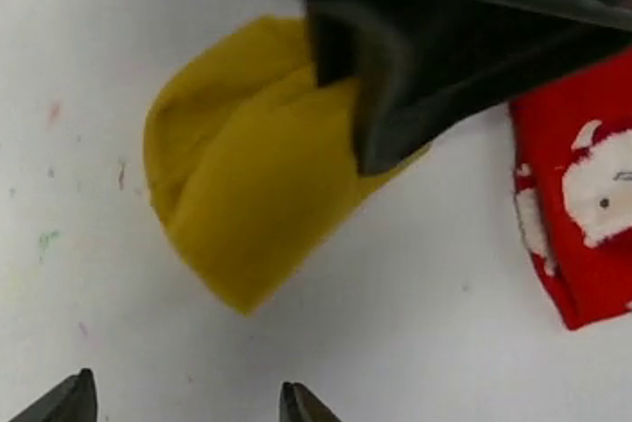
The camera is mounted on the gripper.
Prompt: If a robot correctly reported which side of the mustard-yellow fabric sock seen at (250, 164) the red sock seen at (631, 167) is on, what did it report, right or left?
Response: Right.

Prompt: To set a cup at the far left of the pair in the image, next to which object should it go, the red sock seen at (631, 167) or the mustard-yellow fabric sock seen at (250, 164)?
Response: The mustard-yellow fabric sock.

